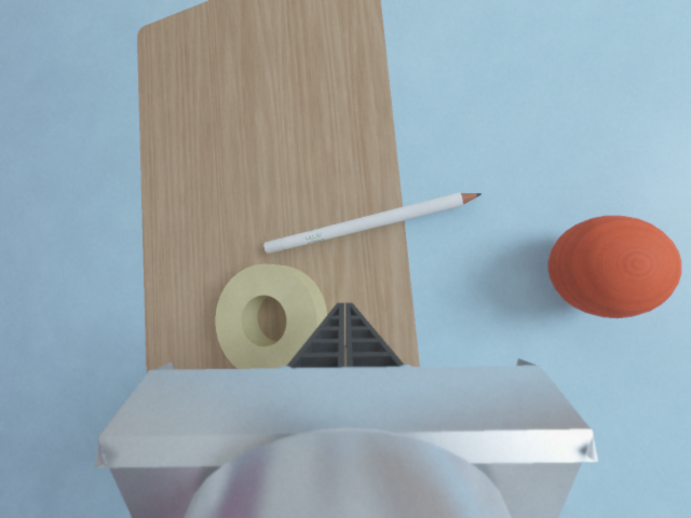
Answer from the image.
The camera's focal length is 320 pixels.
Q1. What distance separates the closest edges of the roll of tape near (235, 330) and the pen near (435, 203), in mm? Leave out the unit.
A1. 8

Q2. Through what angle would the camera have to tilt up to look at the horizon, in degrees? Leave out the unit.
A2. 73

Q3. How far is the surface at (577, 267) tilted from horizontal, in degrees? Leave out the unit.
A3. 50

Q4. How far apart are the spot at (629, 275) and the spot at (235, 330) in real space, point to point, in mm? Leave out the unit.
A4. 203

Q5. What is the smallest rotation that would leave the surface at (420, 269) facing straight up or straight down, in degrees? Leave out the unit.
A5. 0

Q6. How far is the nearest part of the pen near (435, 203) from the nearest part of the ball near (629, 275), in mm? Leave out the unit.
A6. 45

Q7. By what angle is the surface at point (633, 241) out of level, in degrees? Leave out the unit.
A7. 23

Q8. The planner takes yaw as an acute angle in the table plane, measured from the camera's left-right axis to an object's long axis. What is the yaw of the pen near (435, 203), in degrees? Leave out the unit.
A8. 11

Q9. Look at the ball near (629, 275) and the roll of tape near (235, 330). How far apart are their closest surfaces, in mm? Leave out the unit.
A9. 125

